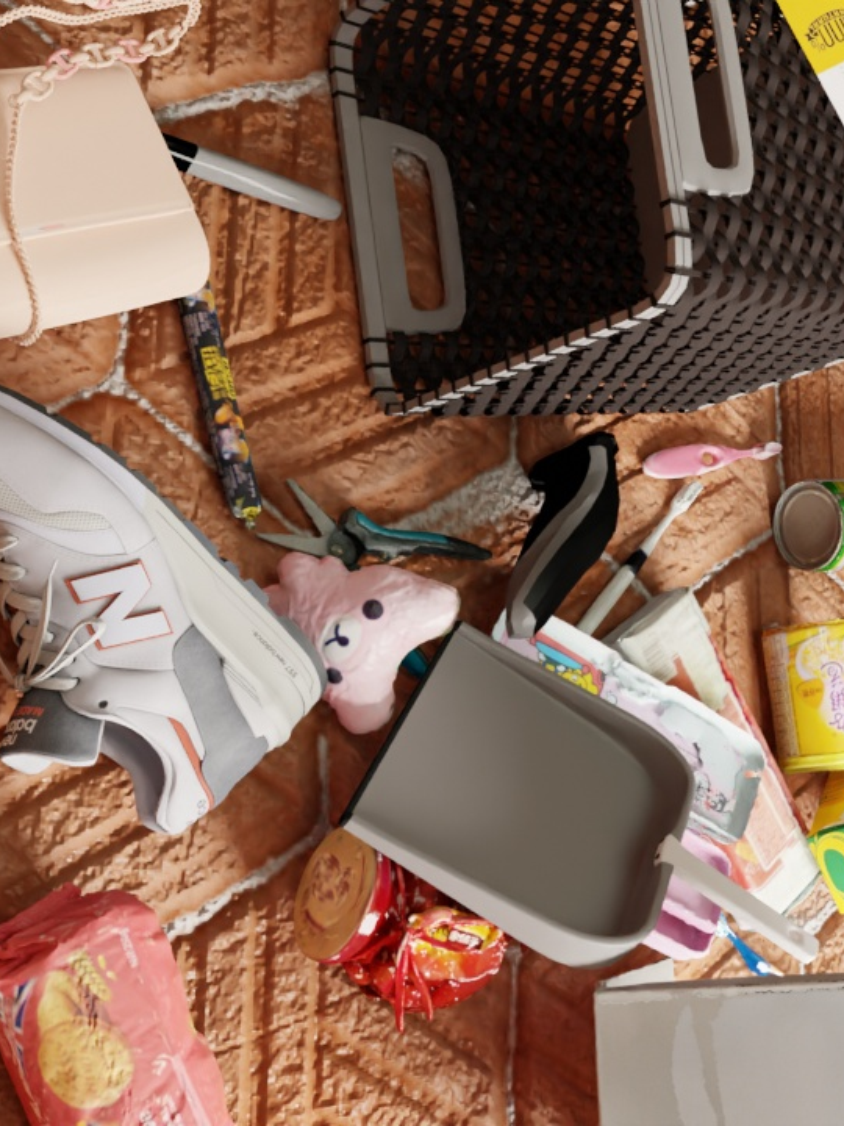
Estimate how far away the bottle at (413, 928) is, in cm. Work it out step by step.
Edge pixels: (308, 859), (493, 977)
Actual size ≈ 11.4 cm
Size in the image = √((493 − 308)² + (977 − 859)²) = 219 px
Focal length ≈ 1430 px
Depth = focal length × actual size / size in the image = 1430 × 11.4 / 219 = 74.4 cm
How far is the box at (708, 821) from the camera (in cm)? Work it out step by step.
Edge pixels: (546, 623), (706, 949)
Actual size ≈ 21.6 cm
Size in the image = √((706 − 546)² + (949 − 623)²) = 363 px
Depth = focal length × actual size / size in the image = 1430 × 21.6 / 363 = 85.1 cm
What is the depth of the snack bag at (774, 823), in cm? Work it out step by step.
Edge pixels: (641, 606), (802, 897)
Actual size ≈ 21.9 cm
Size in the image = √((802 − 641)² + (897 − 606)²) = 333 px
Depth = focal length × actual size / size in the image = 1430 × 21.9 / 333 = 94.0 cm
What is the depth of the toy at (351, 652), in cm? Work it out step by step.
Edge pixels: (283, 555), (418, 648)
Actual size ≈ 8.7 cm
Size in the image = √((418 − 283)² + (648 − 555)²) = 164 px
Depth = focal length × actual size / size in the image = 1430 × 8.7 / 164 = 75.9 cm
